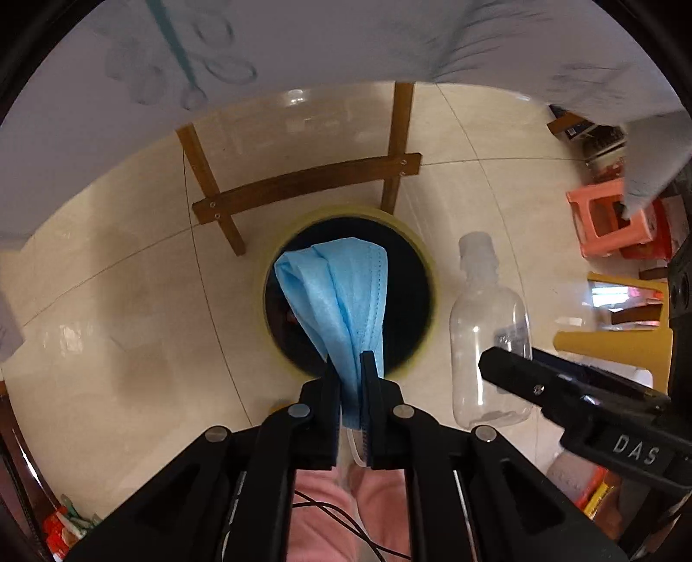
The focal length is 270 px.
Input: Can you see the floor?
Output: yes
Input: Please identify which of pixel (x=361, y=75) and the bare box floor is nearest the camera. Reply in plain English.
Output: No bare box floor in view, so I can't say.
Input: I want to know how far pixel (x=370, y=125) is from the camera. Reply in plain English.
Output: It's roughly 23.3 inches from the lens.
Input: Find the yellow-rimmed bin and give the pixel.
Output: (x=424, y=260)
